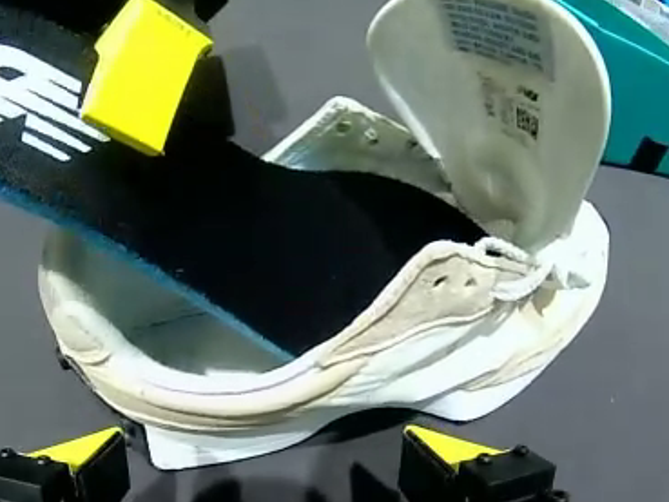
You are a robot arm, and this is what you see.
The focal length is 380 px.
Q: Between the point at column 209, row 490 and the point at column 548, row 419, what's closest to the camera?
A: The nearer one is the point at column 209, row 490.
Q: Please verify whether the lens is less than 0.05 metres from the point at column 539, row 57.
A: no
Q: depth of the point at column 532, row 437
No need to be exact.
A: I'd estimate 0.17 metres.
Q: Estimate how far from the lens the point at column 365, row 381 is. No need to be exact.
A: Somewhere near 0.11 metres.
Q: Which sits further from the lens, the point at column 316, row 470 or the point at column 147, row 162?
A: The point at column 316, row 470 is the farther one.
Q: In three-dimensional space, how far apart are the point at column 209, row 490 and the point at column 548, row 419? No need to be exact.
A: Looks like 0.19 metres.
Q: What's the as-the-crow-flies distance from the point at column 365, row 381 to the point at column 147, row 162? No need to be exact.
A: Roughly 0.09 metres.
